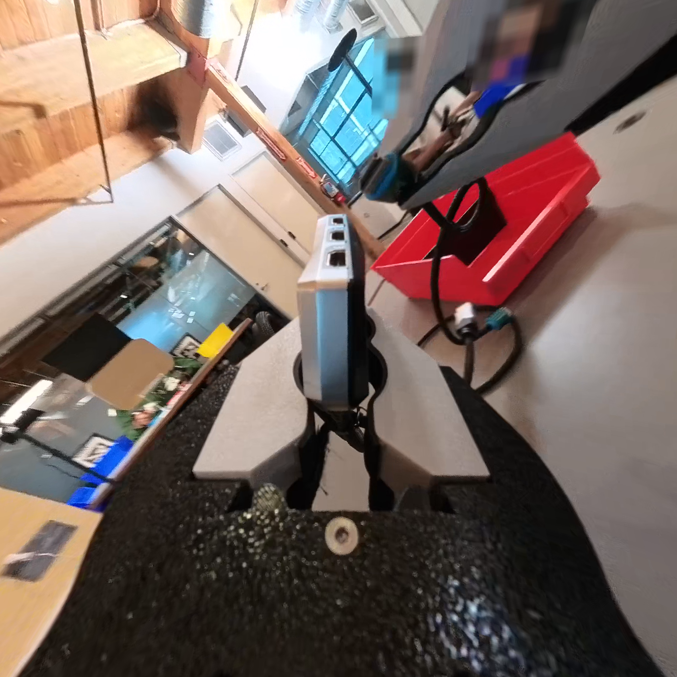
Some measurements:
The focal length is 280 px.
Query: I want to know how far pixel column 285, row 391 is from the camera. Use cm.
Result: 8.5 cm
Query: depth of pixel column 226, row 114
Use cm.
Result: 449.8 cm
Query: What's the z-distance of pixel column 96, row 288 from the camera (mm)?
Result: 3328 mm
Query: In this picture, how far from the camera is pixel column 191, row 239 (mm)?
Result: 3994 mm
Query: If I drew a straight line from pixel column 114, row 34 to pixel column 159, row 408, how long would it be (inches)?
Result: 139.2 in
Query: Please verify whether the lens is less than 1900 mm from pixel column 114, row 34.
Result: no
